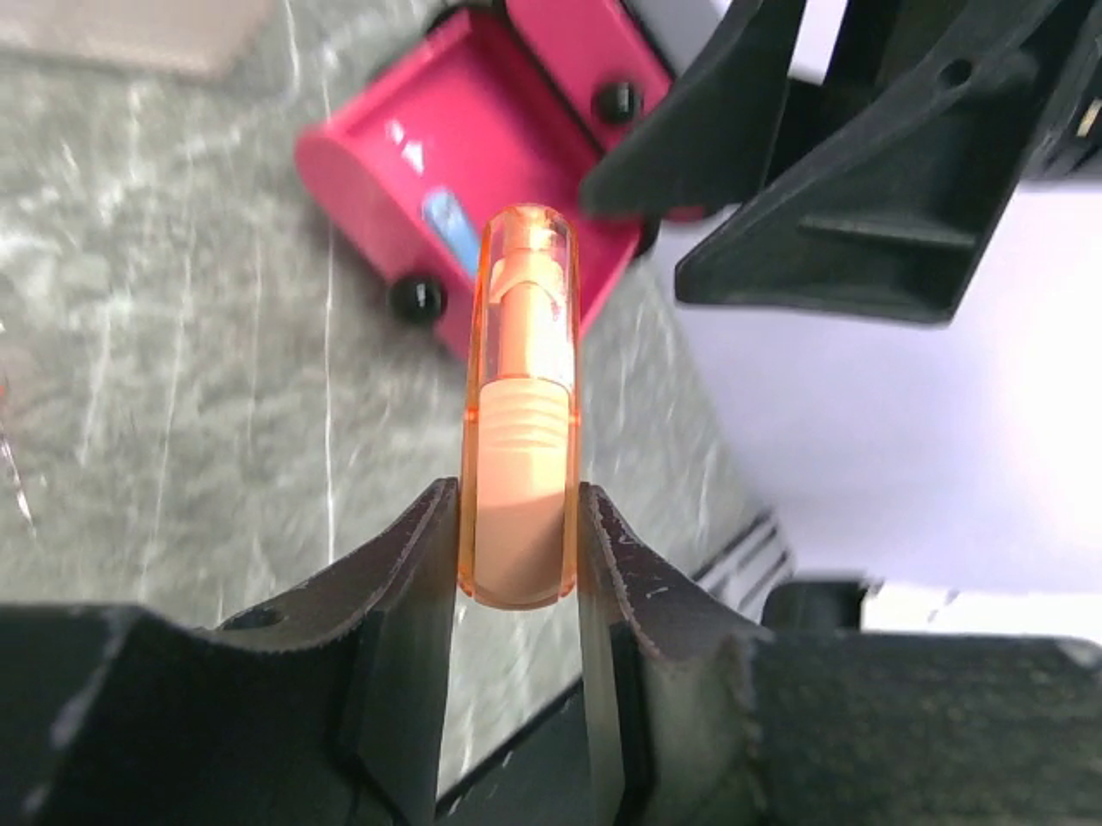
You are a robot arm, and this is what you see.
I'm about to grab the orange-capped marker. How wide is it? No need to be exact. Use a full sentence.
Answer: To grasp the orange-capped marker, the gripper must open about 23 millimetres.
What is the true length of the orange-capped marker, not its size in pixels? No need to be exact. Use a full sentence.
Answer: Judging from the image, the orange-capped marker is about 87 millimetres long.
